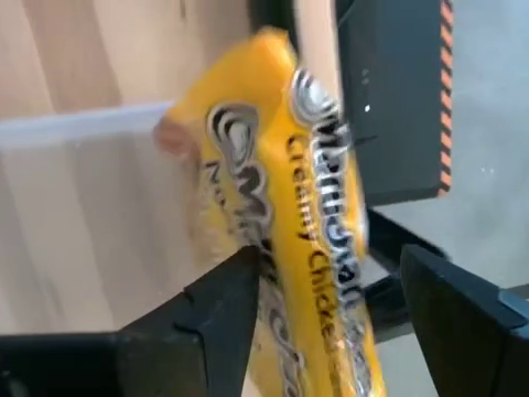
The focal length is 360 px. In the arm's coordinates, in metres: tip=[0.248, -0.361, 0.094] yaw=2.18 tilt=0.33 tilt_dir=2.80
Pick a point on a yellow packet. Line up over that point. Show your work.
Yellow packet: pixel (280, 197)
Going straight down, the gripper lands at: (335, 259)
Offset right in the picture ~ -0.019 m
Offset up in the picture ~ 0.020 m
Picture right, in the arm's axes = (cos(yaw), sin(yaw)) = (cos(2.18), sin(2.18)) = (-0.572, 0.820)
Picture up, in the arm's axes = (-sin(yaw), cos(yaw)) = (-0.820, -0.572)
Move = offset right * picture right + offset up * picture up = -0.019 * (-0.572, 0.820) + 0.020 * (-0.820, -0.572) = (-0.006, -0.027) m
Goal = tip + move = (0.248, -0.361) + (-0.006, -0.027) = (0.242, -0.388) m
Distance to move = sqrt((-0.006)**2 + (-0.027)**2) = 0.028 m
Lined up to begin with (within 0.02 m)? 0.028 >= 0.02, so no
